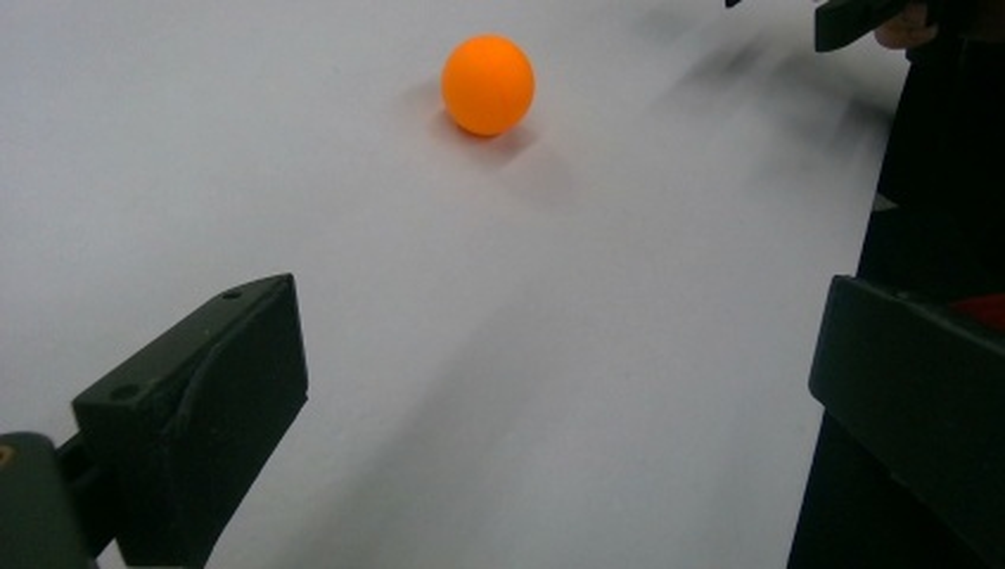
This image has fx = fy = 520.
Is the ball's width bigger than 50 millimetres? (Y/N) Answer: N.
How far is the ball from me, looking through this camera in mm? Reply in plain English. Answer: That's 206 millimetres.
